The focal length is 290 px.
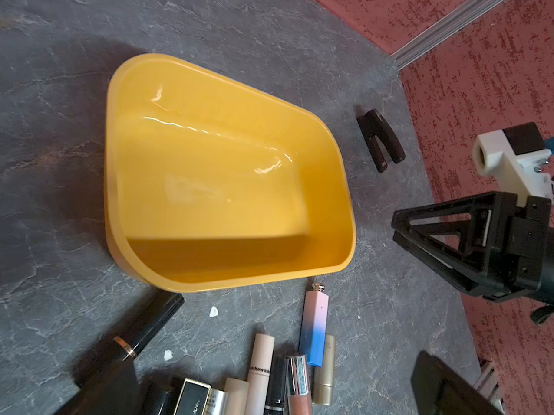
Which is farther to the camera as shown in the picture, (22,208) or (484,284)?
(484,284)

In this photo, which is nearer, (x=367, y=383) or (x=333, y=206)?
(x=333, y=206)

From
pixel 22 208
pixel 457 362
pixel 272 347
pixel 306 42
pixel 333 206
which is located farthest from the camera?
pixel 457 362

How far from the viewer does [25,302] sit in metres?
0.182

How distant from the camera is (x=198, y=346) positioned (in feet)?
0.810

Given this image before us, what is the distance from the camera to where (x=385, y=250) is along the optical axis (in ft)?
1.601

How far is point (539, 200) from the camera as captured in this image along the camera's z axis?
21.7 cm

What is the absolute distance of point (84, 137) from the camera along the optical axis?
0.228m

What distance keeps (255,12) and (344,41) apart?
0.786ft

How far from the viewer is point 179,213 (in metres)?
0.259

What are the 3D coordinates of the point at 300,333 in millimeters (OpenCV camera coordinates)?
(26, 130, 324)

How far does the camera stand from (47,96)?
219 millimetres

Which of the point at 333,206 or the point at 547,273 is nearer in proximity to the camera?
the point at 547,273

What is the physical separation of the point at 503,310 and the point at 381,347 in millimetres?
425

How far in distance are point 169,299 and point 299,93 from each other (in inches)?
13.13

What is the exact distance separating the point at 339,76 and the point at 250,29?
20.5 cm

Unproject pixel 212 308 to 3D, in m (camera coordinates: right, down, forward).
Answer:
(-0.058, 0.085, 0.263)

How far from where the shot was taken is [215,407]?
22.2 centimetres

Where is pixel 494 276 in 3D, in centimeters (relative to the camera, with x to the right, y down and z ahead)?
(16.3, 4.9, 22.1)

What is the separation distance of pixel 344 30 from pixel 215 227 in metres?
0.522

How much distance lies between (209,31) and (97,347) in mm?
328

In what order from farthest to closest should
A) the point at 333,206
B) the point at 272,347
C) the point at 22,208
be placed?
1. the point at 333,206
2. the point at 272,347
3. the point at 22,208

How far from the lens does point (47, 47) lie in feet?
0.747
